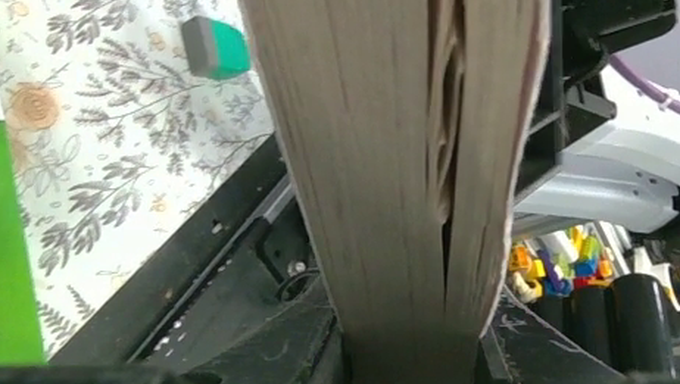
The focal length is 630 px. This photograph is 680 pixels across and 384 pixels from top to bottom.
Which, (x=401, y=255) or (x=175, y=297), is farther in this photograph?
(x=175, y=297)

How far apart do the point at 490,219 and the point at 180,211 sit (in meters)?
0.410

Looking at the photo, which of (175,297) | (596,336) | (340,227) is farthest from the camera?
(596,336)

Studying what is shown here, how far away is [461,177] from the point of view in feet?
0.230

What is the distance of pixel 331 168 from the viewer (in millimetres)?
72

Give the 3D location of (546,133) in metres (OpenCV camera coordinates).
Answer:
(0.090, -0.025, 0.264)

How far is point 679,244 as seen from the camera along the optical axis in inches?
20.93

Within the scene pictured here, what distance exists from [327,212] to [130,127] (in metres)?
0.401

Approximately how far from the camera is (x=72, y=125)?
16.44 inches

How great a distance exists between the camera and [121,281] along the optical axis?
41.2 cm

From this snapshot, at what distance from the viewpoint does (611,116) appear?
389 millimetres

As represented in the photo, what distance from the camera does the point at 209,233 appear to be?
0.489m

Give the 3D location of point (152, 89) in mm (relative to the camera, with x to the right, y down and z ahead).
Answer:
(-133, -75, 476)

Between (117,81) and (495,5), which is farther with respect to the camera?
(117,81)

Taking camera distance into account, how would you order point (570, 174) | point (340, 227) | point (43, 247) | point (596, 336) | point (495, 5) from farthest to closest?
point (596, 336)
point (570, 174)
point (43, 247)
point (340, 227)
point (495, 5)

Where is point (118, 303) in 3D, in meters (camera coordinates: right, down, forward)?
(-0.135, 0.069, 0.412)

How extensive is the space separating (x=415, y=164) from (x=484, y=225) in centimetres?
1.2

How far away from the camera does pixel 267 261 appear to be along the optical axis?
0.504 meters

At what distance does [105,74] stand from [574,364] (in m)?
0.429

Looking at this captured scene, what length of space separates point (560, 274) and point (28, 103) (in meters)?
0.798

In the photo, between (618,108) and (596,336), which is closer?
(618,108)

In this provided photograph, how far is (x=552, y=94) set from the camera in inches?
10.32
